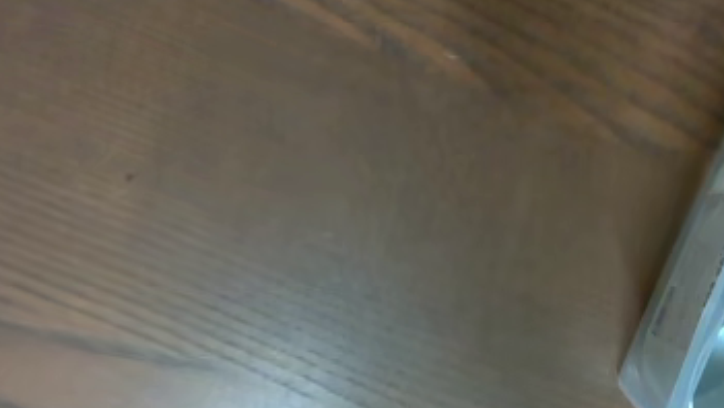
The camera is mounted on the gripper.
| closest to lens, point (628,165) or point (685,365) | point (685,365) |
| point (477,108) depth from viewpoint | 0.345 metres |
| point (240,157) range from camera | 0.352 metres |
| point (395,62) depth value | 0.347 metres |
| point (551,318) depth | 0.343 metres |
| point (568,157) depth from viewpoint | 0.342 metres |
